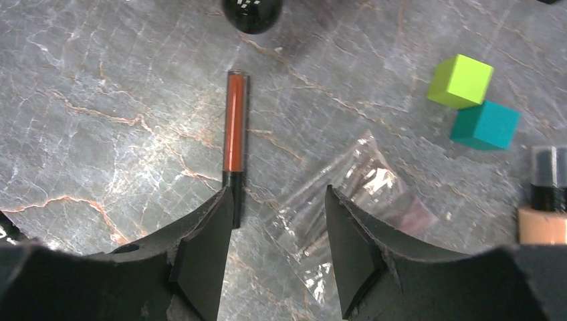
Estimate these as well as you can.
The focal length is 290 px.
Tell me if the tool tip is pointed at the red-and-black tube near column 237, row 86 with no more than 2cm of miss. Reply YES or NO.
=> NO
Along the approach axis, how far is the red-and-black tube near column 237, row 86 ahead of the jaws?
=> 7.4cm
